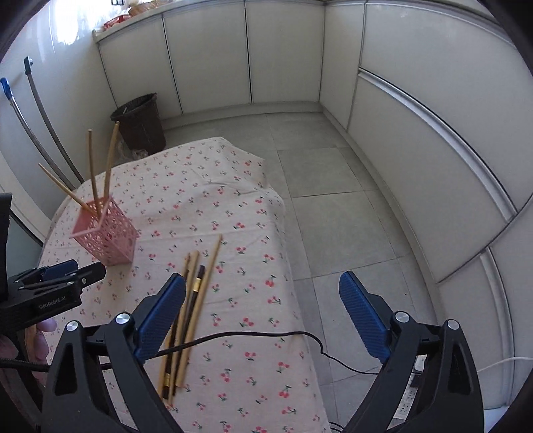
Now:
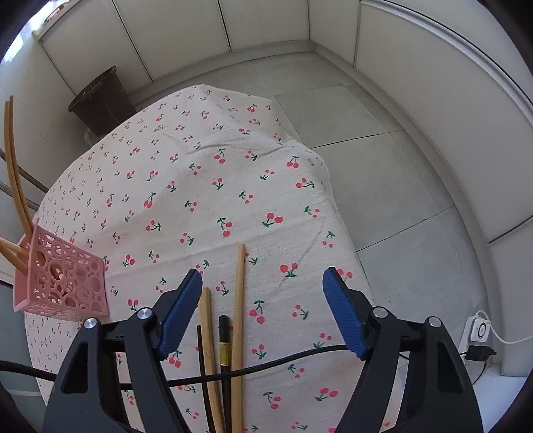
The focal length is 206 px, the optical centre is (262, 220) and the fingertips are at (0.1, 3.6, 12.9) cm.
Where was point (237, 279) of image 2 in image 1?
[214, 250]
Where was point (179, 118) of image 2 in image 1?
[201, 160]
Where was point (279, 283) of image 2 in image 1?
[234, 255]
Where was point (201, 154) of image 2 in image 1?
[210, 186]
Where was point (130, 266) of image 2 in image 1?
[155, 237]
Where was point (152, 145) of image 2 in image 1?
[182, 173]
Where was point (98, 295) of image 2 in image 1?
[129, 249]
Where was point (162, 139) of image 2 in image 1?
[189, 171]
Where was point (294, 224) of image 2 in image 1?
[249, 230]
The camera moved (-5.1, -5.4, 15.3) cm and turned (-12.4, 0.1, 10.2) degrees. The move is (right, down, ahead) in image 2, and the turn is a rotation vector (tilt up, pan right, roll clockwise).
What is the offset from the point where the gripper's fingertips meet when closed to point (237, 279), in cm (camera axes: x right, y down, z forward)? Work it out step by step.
In image 1: (214, 250)
Lens distortion: small
Corrected for the turn = (214, 250) rotated by (12.4, -0.1, -10.2) degrees = (216, 213)
Shift in y = 213 - 279 = -66 px
Pixels from centre = 213 - 220 = -7 px
Depth = (focal length * move down - pixels from centre * move ahead) / shift = (206 * (-5.4) - (-7) * 15.3) / (-66) = (-1112.4 - (-107.1)) / (-66) = -1005.3 / (-66) = 15.2 cm
Right of the camera ≈ -1.9 cm
Down from the camera ≈ 4.5 cm
From the fingertips = (right, down, depth) - fingertips = (-1.9, 4.5, 15.2) - (0.1, 3.6, 12.9) = (-2.0, 0.9, 2.3) cm
Would the fingertips close on that exact spot? no
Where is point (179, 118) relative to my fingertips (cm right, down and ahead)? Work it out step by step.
In image 1: (201, 160)
Lens distortion: too large to triangulate
Depth ≈ 24.0 cm
Right of the camera ≈ -11.4 cm
Down from the camera ≈ -14.0 cm
From the fingertips = (right, down, depth) - fingertips = (-11.4, -14.0, 24.0) - (0.1, 3.6, 12.9) = (-11.5, -17.6, 11.1) cm
Would the fingertips close on that exact spot? no
